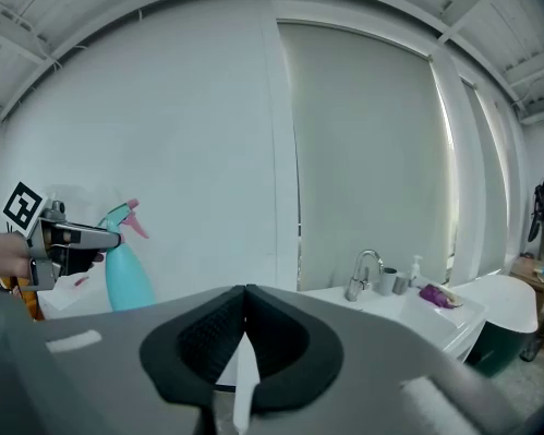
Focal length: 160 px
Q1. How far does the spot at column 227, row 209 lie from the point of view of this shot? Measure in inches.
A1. 26.1 inches

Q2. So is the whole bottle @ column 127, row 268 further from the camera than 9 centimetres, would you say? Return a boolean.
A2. true

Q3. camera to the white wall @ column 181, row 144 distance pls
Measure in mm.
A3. 613 millimetres

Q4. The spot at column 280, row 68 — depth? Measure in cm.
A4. 62.3 centimetres

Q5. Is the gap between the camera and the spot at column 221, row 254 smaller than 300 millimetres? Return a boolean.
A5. false

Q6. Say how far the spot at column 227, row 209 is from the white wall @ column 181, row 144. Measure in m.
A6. 0.360 metres

